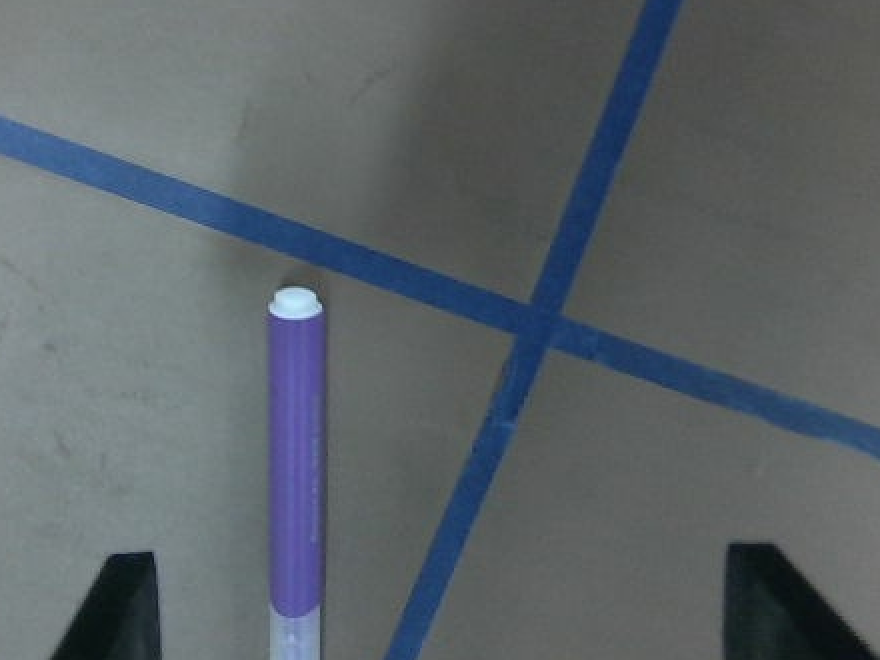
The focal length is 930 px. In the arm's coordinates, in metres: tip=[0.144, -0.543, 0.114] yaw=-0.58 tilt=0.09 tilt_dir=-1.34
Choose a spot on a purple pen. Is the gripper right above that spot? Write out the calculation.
Purple pen: at (299, 327)
Going straight down, the gripper lands at: (381, 359)
Offset right in the image ≈ -0.024 m
Offset up in the image ≈ 0.014 m
Image right, in the arm's axes = (cos(yaw), sin(yaw)) = (cos(-0.58), sin(-0.58)) = (0.836, -0.548)
Image up, in the arm's axes = (-sin(yaw), cos(yaw)) = (0.548, 0.836)
Move = offset right · image right + offset up · image up = -0.024 · (0.836, -0.548) + 0.014 · (0.548, 0.836) = (-0.012, 0.025) m
New position = tip + move = (0.144, -0.543) + (-0.012, 0.025) = (0.132, -0.518) m
Length of the move = √((-0.012)² + 0.025²) = 0.028 m
Lined up (within 0.02 m)? 0.028 ≥ 0.02, so no
